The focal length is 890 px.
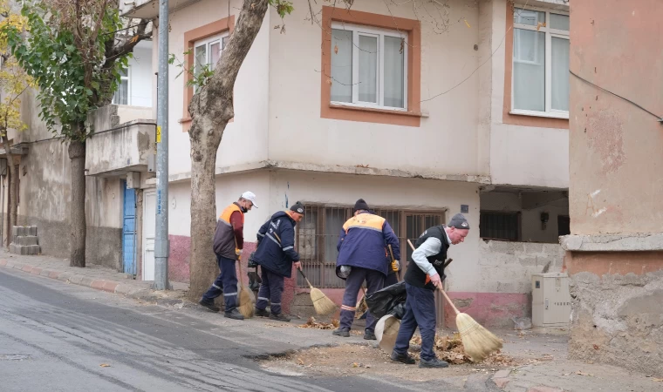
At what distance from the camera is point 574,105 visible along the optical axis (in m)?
10.4

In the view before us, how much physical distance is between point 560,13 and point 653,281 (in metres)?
9.32

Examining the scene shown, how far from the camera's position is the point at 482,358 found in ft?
31.3

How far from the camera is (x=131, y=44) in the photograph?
20406 millimetres

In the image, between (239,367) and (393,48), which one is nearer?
(239,367)

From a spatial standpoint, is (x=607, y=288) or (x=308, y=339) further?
(x=308, y=339)

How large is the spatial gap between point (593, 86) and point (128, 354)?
599 centimetres

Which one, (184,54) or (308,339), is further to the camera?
(184,54)

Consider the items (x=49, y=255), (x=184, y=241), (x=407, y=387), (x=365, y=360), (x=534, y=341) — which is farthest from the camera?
(x=49, y=255)

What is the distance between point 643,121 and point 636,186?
2.32 feet

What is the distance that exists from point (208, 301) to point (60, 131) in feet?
39.8

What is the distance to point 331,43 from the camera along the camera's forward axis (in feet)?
50.3

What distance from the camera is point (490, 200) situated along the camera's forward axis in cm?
1855

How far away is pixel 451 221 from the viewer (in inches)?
374

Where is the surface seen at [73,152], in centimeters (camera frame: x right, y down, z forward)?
(-613, -105, 2108)

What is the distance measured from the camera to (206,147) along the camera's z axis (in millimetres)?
13773

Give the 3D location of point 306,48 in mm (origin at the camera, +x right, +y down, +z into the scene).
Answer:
(-421, -2504, 15008)

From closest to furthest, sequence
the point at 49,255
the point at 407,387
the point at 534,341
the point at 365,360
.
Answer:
the point at 407,387 → the point at 365,360 → the point at 534,341 → the point at 49,255

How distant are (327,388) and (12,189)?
22297 millimetres

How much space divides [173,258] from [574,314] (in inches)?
384

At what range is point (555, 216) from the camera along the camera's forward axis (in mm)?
19406

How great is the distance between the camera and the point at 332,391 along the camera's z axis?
27.2 ft

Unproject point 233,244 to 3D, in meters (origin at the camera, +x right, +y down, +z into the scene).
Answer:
(-1.44, 0.71, 12.98)
